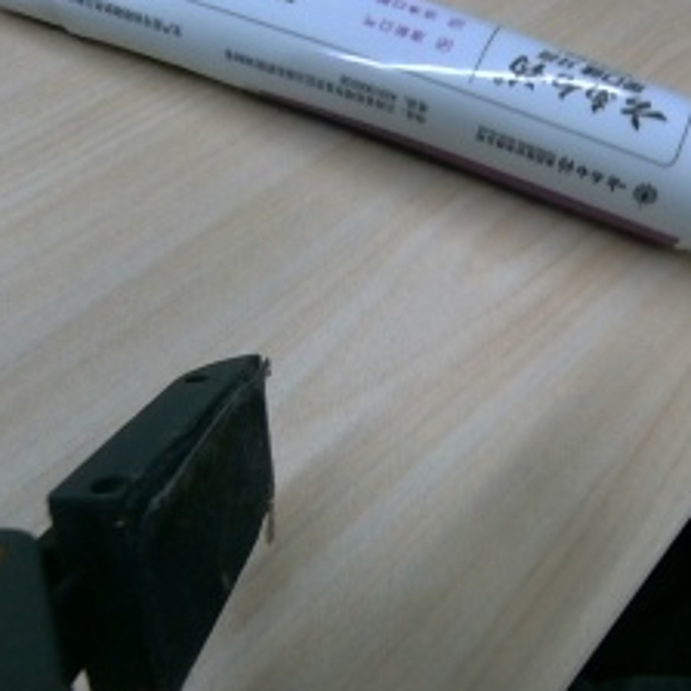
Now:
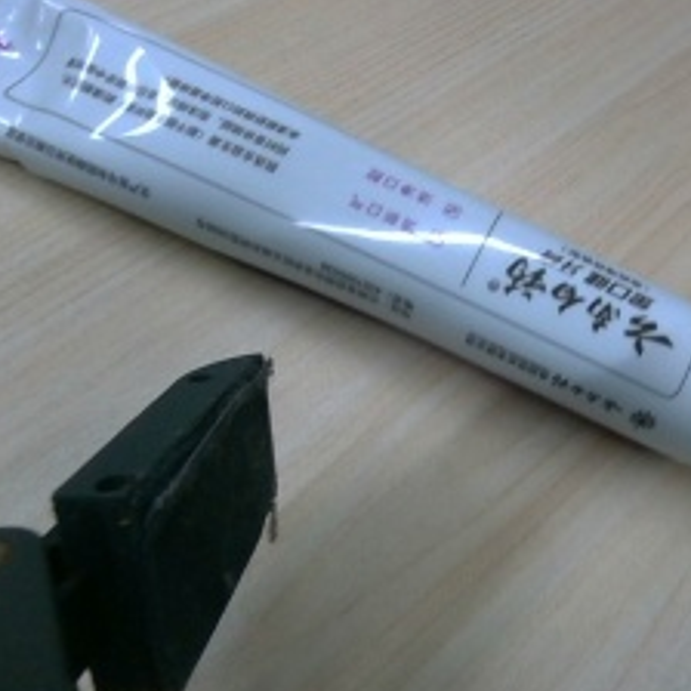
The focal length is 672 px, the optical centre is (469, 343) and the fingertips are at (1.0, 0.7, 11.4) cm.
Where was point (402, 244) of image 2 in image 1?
[413, 51]
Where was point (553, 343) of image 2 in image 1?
[557, 127]
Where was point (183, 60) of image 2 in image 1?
out of view
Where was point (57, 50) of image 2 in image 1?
out of view
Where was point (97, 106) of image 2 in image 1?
out of view
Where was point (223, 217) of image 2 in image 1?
[248, 44]
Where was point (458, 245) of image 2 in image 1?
[463, 49]
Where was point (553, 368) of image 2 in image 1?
[559, 151]
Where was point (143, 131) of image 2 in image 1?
out of view
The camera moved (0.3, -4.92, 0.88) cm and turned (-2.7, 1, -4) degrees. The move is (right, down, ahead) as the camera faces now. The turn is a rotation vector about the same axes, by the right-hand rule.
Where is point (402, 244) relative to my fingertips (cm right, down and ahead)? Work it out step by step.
In image 1: (413, 51)
Lens distortion: small
Corrected for the turn = (413, 51) rotated by (2.7, -1, 4) degrees = (422, 8)
Disparity in y = 8 - 244 = -236 px
Pixels from centre = 8 - 343 = -335 px
Depth = (focal length * move down - pixels from centre * move ahead) / disparity = (672 * (-4.92) - (-335) * 0.88) / (-236) = (-3306.24 - (-294.8)) / (-236) = -3011.44 / (-236) = 12.8 cm
Right of the camera = (x - centre x) * depth / focal length = (402 - 469) * 12.8 / 672 = -1.3 cm
Down from the camera = (y - centre y) * depth / focal length = (244 - 343) * 12.8 / 672 = -1.9 cm
Offset = (right, down, depth) - fingertips = (-1.3, -1.9, 12.8) - (1.0, 0.7, 11.4) = (-2.3, -2.6, 1.4) cm
Between the fingers? no
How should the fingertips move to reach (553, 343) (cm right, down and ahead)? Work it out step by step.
In image 1: (557, 127)
Lens distortion: small
Corrected for the turn = (557, 127) rotated by (2.7, -1, 4) degrees = (563, 98)
Disparity in y = 98 - 343 = -245 px
Pixels from centre = 98 - 343 = -245 px
Depth = (focal length * move down - pixels from centre * move ahead) / disparity = (672 * (-4.92) - (-245) * 0.88) / (-245) = (-3306.24 - (-215.6)) / (-245) = -3090.64 / (-245) = 12.6 cm
Right of the camera = (x - centre x) * depth / focal length = (553 - 469) * 12.6 / 672 = 1.6 cm
Down from the camera = (y - centre y) * depth / focal length = (343 - 343) * 12.6 / 672 = 0.0 cm
Offset = (right, down, depth) - fingertips = (1.6, 0.0, 12.6) - (1.0, 0.7, 11.4) = (0.6, -0.7, 1.2) cm
Between the fingers? maybe
